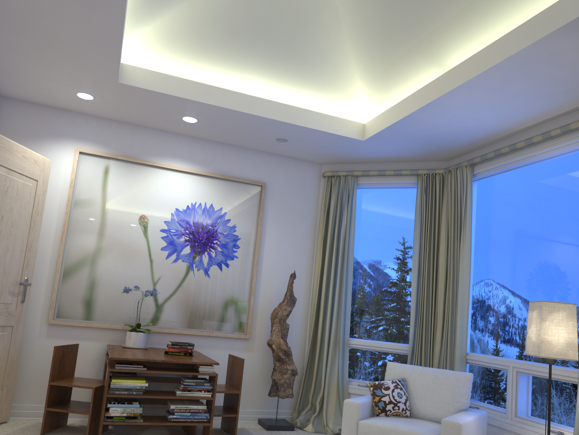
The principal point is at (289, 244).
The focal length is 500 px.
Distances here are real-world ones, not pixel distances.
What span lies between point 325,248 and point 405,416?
6.03 ft

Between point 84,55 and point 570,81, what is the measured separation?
2993mm

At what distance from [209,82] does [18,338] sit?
2430mm

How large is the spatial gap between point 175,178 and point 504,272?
2856 millimetres

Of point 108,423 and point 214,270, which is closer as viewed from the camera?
point 108,423

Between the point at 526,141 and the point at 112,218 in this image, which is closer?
the point at 526,141

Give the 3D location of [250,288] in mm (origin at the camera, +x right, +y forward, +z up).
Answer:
(-358, 4628, -407)

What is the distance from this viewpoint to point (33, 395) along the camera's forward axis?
3.92m

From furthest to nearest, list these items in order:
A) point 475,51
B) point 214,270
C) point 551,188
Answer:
point 214,270 → point 551,188 → point 475,51

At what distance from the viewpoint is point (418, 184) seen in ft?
15.1

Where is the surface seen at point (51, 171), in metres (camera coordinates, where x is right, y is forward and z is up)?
(-1.96, 4.12, 0.60)

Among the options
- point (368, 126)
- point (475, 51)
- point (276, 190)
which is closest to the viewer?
point (475, 51)

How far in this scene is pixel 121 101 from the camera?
390cm

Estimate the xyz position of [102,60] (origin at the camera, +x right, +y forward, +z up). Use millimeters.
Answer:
(-1217, 3261, 1194)

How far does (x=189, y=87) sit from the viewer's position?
3750mm

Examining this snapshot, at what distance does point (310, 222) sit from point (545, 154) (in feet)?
7.05

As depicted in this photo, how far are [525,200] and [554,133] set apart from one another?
0.56 m

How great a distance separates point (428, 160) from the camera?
4.58 m

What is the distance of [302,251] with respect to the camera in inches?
191

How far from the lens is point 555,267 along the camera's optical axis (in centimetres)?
342

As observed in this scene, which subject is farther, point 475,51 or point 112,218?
point 112,218

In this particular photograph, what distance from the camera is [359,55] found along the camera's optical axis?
12.5ft

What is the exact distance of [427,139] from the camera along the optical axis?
4.09 meters
